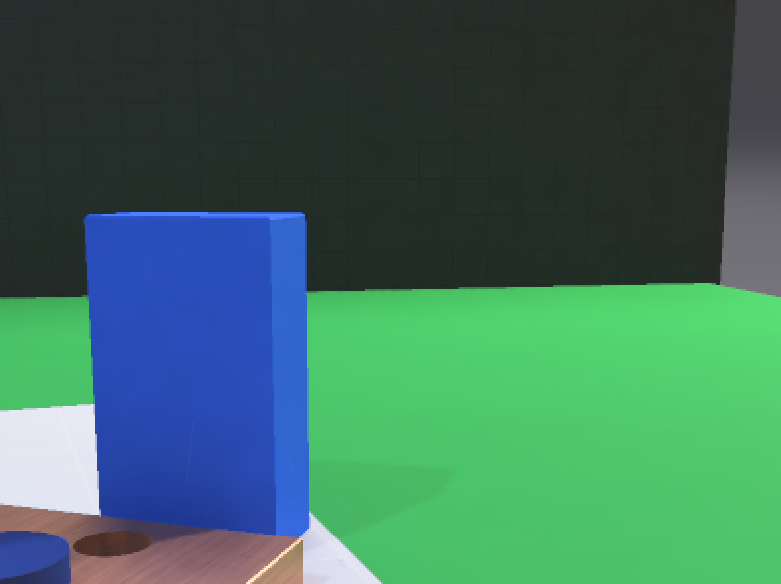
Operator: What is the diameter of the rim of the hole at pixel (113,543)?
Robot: around 21 mm
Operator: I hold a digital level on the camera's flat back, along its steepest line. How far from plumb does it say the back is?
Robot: around 6°
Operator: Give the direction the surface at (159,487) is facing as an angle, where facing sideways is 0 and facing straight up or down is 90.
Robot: around 0°
